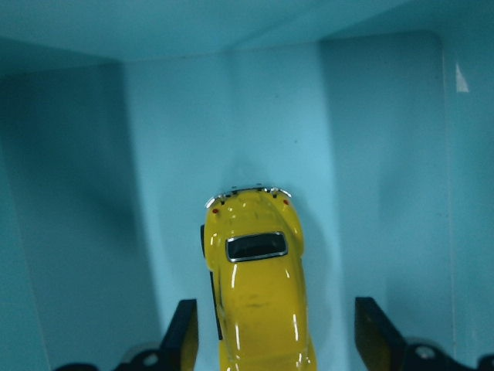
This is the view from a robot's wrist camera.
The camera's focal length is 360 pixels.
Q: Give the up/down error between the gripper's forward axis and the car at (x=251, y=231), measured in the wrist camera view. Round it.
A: Up by 4 centimetres.
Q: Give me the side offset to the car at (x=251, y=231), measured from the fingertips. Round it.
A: Left by 1 centimetre.
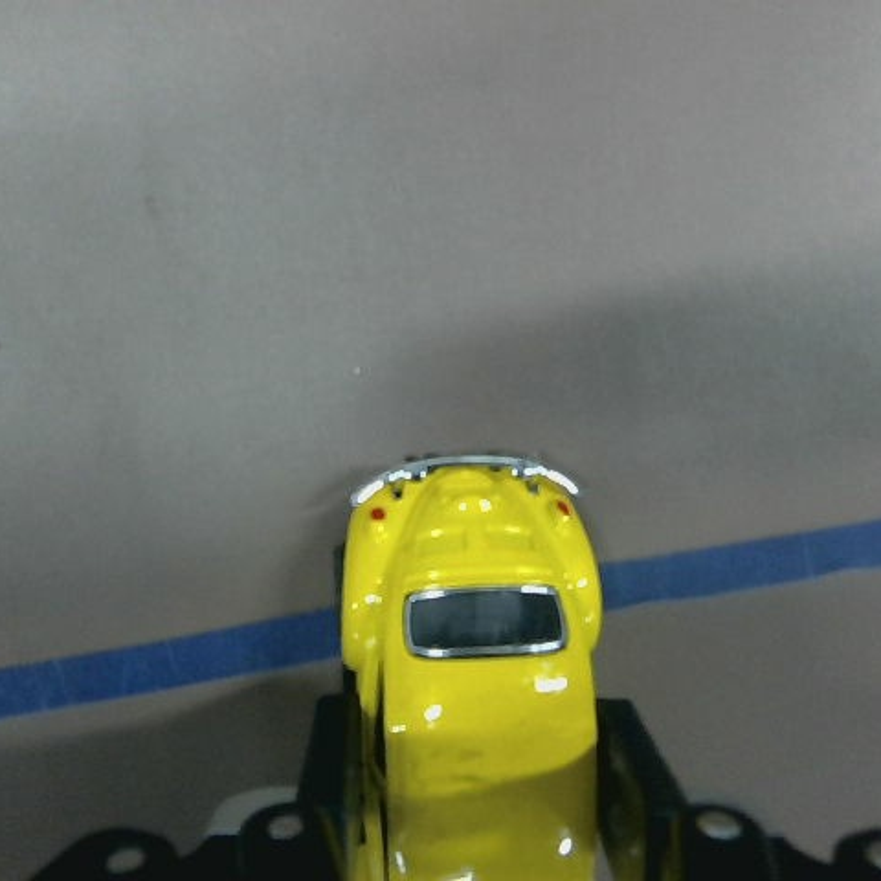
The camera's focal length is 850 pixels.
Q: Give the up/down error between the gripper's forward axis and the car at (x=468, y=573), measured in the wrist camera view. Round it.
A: Up by 4 centimetres.
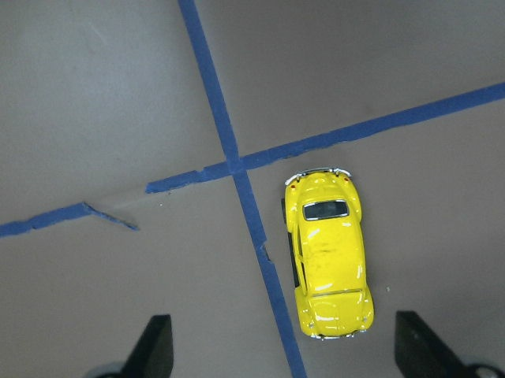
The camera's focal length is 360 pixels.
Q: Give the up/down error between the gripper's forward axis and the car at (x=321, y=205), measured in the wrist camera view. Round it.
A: Up by 4 centimetres.
